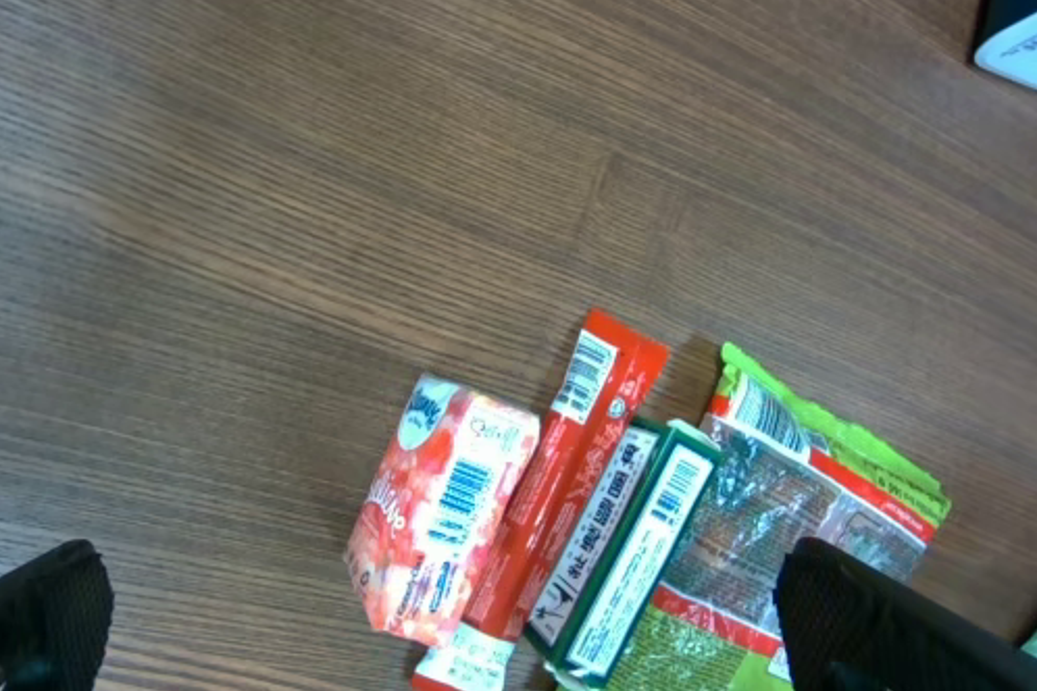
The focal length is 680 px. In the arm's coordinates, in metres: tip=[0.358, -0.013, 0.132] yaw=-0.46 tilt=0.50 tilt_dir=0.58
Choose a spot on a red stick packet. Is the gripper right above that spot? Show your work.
Red stick packet: pixel (619, 359)
Going straight down, the gripper lands at: (333, 422)
Offset right in the image ≈ 0.105 m
Offset up in the image ≈ 0.022 m
Image right, in the arm's axes = (cos(yaw), sin(yaw)) = (cos(-0.46), sin(-0.46)) = (0.896, -0.444)
Image up, in the arm's axes = (-sin(yaw), cos(yaw)) = (0.444, 0.896)
Move = offset right × image right + offset up × image up = 0.105 × (0.896, -0.444) + 0.022 × (0.444, 0.896) = (0.104, -0.027) m
Target = tip + move = (0.358, -0.013) + (0.104, -0.027) = (0.462, -0.040) m
Length of the move = √(0.104² + (-0.027)²) = 0.107 m
Lined up (within 0.02 m)? 0.107 ≥ 0.02, so no
